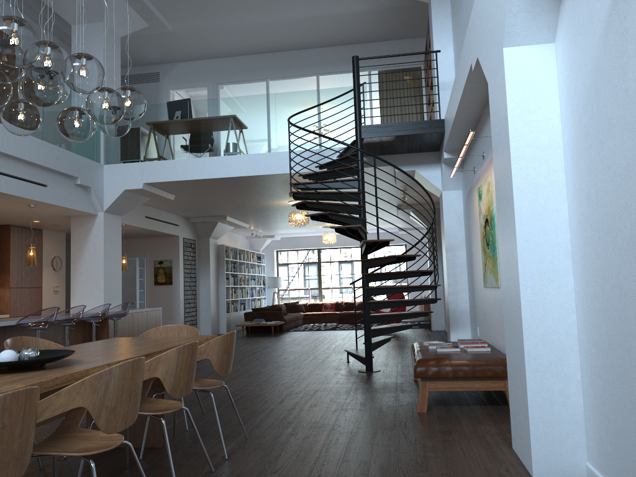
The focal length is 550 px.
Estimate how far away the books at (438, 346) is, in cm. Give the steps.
Edges: (428, 346), (451, 344)
Real size: about 25.1 cm
Apparent size = sqrt((451 - 428)^2 + (346 - 344)^2) = 23 px
Distance = focal length * real size / apparent size = 550 * 25.1 / 23 = 600.2 cm
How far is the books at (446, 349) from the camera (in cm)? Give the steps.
Edges: (436, 349), (460, 349)
Real size: about 24.3 cm
Apparent size = 460 - 436 = 24 px
Distance = focal length * real size / apparent size = 550 * 24.3 / 24 = 556.9 cm
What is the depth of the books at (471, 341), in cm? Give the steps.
Edges: (458, 342), (485, 341)
Real size: about 30.5 cm
Apparent size = sqrt((485 - 458)^2 + (342 - 341)^2) = 27 px
Distance = focal length * real size / apparent size = 550 * 30.5 / 27 = 621.3 cm
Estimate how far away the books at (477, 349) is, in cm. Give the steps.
Edges: (464, 349), (490, 349)
Real size: about 26.2 cm
Apparent size = 490 - 464 = 26 px
Distance = focal length * real size / apparent size = 550 * 26.2 / 26 = 554.2 cm
